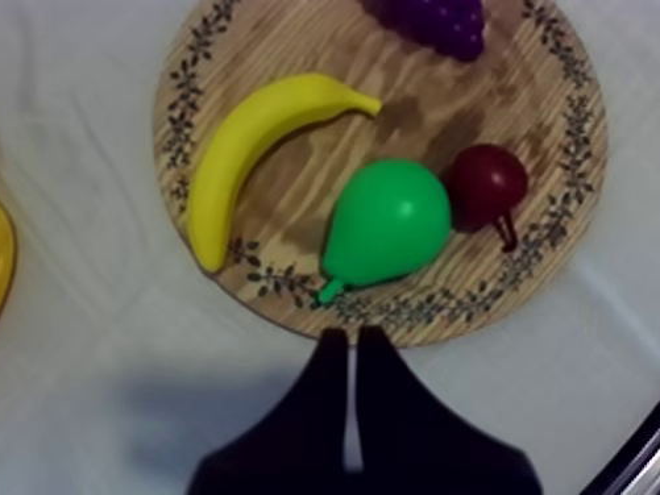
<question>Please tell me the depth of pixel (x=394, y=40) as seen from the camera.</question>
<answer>The camera is 36.4 centimeters from pixel (x=394, y=40).</answer>
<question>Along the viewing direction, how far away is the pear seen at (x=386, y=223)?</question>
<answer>The depth is 28.9 centimeters.</answer>
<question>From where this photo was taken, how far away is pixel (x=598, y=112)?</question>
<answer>33.6 centimeters.</answer>
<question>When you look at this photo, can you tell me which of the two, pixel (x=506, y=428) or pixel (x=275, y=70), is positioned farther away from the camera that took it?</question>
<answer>Pixel (x=275, y=70) is farther.</answer>
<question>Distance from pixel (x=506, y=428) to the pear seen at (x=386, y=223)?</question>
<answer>approx 16.5 centimeters</answer>
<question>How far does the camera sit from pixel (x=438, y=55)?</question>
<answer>It's about 35.9 centimeters away.</answer>
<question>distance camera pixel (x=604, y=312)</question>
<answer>That's 32.2 centimeters.</answer>
